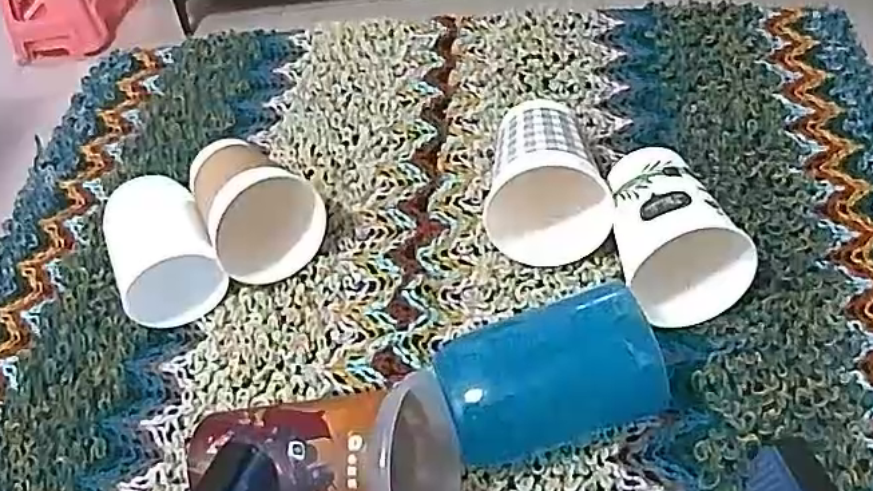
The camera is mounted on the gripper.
Looking at this image, is the blue cup located at <554, 376> too wide for a gripper whose fingers open to 140 mm? Reply YES or NO.
Answer: NO.
Toward the printed plastic cup located at <687, 261>: must the plain white cup located at <159, 249> shift left or right in the frame?
Answer: Right.
For the plain white cup located at <159, 249> to end up at the blue cup located at <554, 376>, does it shift right or left?
Answer: Right.
Is a gripper opening of 100 mm wide enough to fit around the printed plastic cup located at <687, 261>? Reply YES or NO.
Answer: YES.
in the photo, does the blue cup located at <554, 376> have to go down or up to get to the printed plastic cup located at <687, 261>?
Answer: Up.
